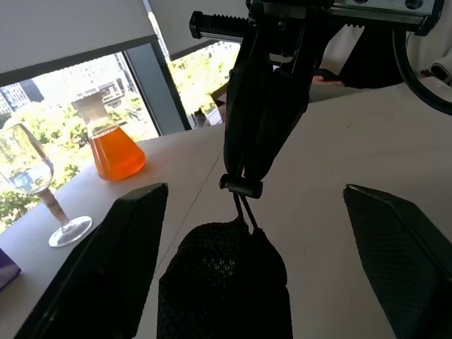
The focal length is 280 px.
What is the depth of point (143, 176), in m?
0.53
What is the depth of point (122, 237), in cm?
6.5
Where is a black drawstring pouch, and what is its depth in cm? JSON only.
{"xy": [223, 289], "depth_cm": 8.8}
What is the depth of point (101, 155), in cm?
51.1
